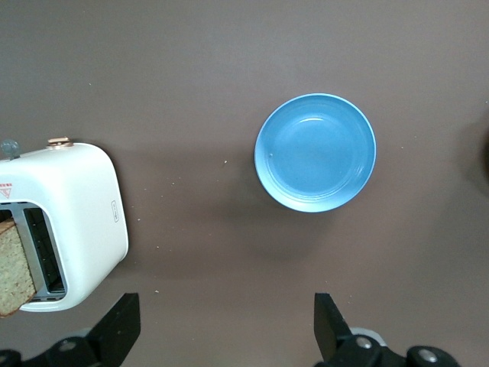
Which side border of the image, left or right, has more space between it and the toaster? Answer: right
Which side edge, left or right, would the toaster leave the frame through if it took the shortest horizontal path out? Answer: left
